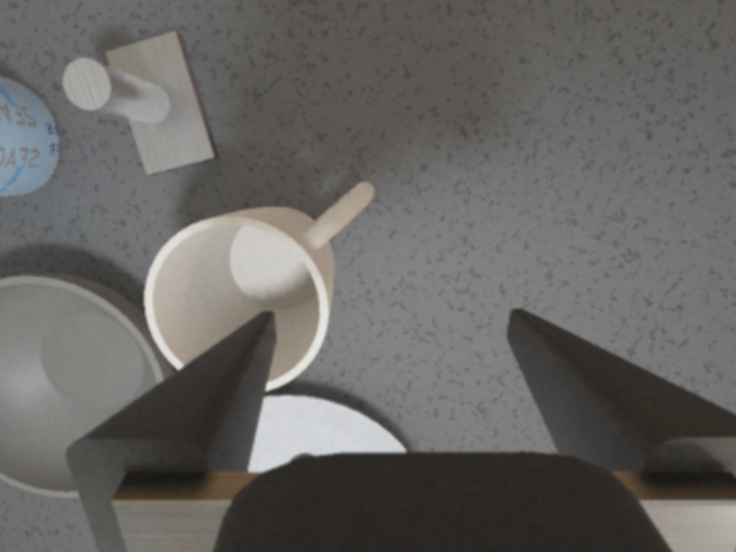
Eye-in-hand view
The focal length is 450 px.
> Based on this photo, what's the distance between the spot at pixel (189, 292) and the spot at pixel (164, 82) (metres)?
0.133 m
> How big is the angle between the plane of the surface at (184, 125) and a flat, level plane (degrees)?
0 deg
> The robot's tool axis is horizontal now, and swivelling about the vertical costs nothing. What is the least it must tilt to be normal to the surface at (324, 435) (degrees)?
89 deg
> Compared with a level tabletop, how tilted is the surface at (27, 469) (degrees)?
82 deg
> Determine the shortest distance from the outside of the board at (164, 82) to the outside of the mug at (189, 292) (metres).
0.040 m
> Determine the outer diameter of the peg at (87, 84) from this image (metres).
0.023 m
